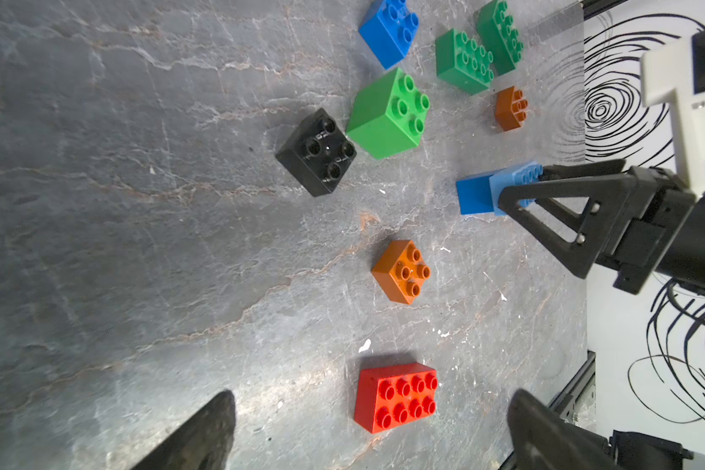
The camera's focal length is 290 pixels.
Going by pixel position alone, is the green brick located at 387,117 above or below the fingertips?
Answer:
Above.
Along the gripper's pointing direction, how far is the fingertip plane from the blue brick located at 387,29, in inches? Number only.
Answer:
6.5
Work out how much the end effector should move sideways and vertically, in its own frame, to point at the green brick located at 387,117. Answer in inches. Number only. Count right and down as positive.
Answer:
(0.4, -2.9)
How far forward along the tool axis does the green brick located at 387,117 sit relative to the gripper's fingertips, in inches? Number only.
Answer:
4.4
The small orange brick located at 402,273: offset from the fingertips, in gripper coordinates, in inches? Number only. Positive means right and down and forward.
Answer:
(0.9, 0.8, 4.2)
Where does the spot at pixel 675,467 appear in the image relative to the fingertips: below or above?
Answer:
Below.
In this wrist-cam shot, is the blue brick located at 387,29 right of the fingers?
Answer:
Yes.
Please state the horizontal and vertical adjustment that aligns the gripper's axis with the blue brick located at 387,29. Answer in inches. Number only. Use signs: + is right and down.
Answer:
(0.5, -4.7)
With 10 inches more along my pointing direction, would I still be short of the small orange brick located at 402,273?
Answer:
No.
